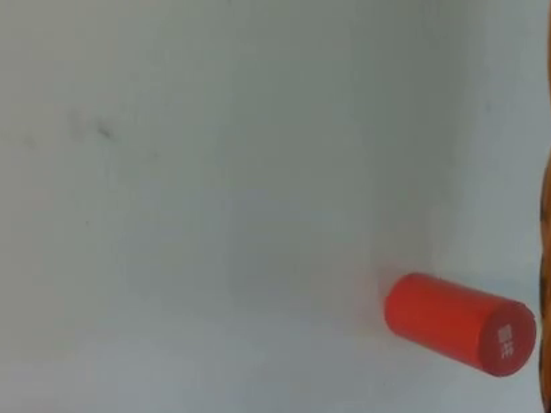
what's the real distance the spot at pixel <288, 276> to the spot at pixel <544, 158>
a. 12.2 inches b. 5.5 inches c. 26.7 inches
b. 5.5 inches
What is the direct line distance between the spot at pixel <169, 248> and the spot at pixel <323, 164>?
a. 2.8 inches b. 4.4 inches c. 1.8 inches
a. 2.8 inches
From where this photo was taken, how far away is the spot at pixel <71, 187>?
a. 11.2 inches b. 35.3 inches c. 16.4 inches d. 24.1 inches
a. 11.2 inches
